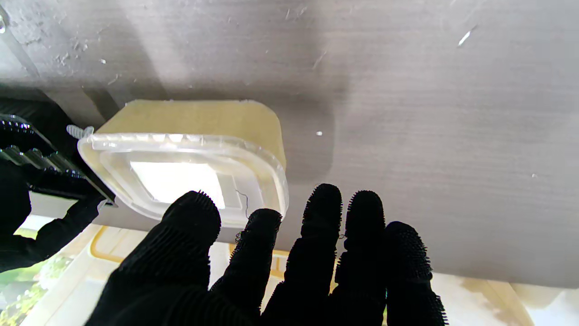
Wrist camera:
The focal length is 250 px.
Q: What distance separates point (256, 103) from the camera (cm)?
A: That's 19.6cm.
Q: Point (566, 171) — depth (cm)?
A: The camera is 19.4cm from point (566, 171).
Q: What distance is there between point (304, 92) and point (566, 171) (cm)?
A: About 21.9cm, straight-line.
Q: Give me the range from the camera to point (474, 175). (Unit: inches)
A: Close to 8.6in.
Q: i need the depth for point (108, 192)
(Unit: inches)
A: Its depth is about 12.2in.
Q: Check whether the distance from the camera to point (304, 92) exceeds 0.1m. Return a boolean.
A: True
